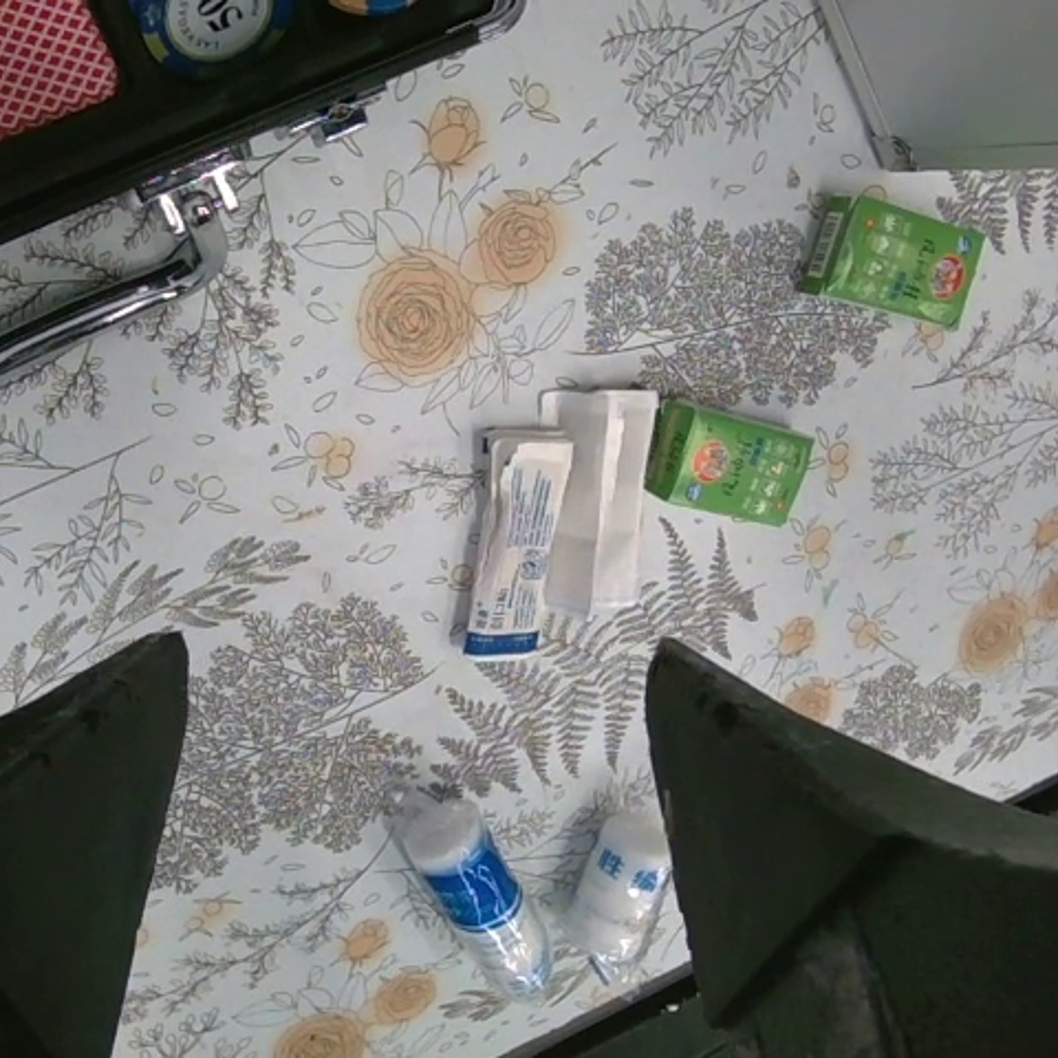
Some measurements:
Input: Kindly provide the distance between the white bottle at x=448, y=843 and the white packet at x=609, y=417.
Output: ~6.4 in.
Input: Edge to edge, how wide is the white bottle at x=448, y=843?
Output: ~1.1 in.
